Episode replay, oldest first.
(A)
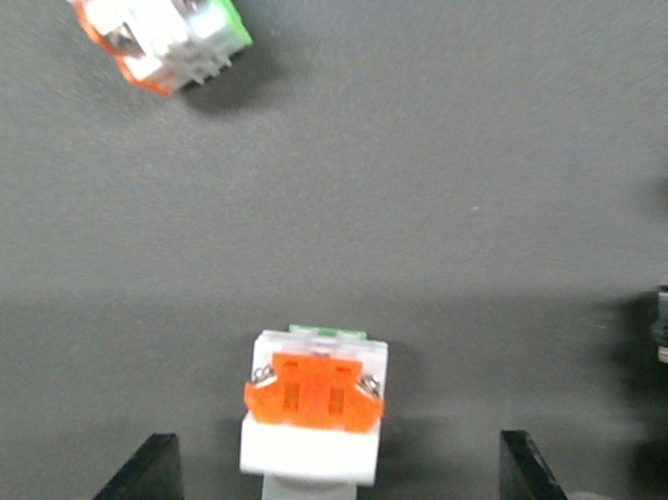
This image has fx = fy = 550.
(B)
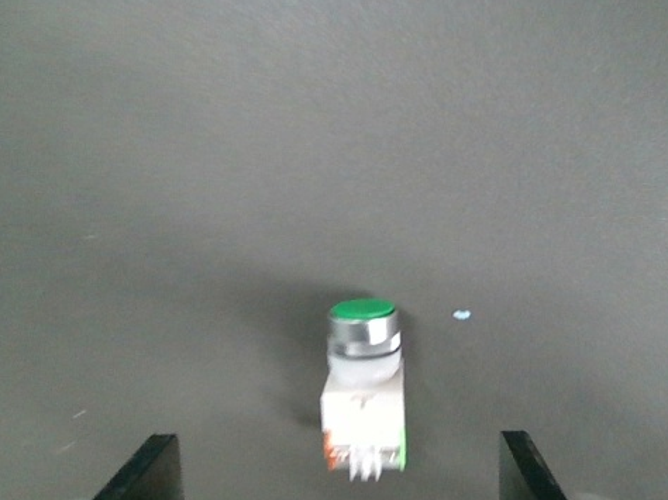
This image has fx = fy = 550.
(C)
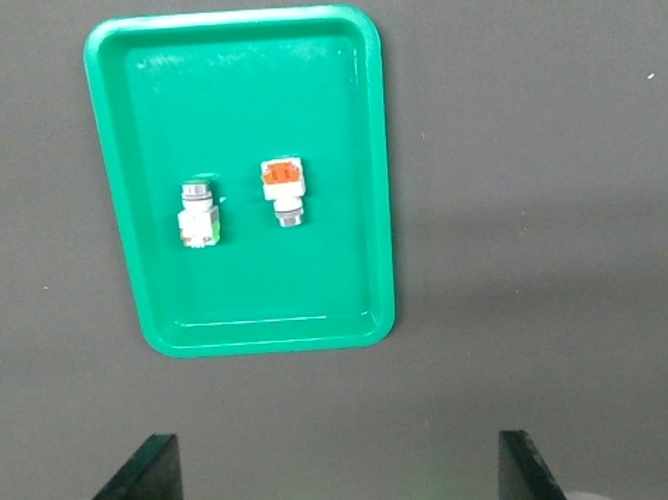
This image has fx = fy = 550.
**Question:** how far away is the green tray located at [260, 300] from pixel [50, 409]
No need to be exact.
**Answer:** about 28 cm

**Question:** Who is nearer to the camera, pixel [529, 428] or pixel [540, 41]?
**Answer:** pixel [540, 41]

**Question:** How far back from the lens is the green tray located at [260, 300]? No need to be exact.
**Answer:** about 59 cm

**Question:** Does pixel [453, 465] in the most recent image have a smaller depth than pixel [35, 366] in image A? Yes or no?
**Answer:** no

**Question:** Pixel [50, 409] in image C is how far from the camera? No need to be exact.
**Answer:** about 65 cm

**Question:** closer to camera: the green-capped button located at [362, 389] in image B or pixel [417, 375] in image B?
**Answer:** the green-capped button located at [362, 389] in image B

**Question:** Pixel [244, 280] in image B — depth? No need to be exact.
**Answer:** about 24 cm

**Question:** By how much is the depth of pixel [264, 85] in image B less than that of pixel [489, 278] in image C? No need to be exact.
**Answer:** 35 cm

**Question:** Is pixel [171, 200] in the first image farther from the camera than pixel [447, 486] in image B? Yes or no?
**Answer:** no

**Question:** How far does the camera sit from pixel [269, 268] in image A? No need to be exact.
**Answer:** about 17 cm

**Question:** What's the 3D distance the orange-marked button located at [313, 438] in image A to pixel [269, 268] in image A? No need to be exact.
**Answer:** about 5 cm

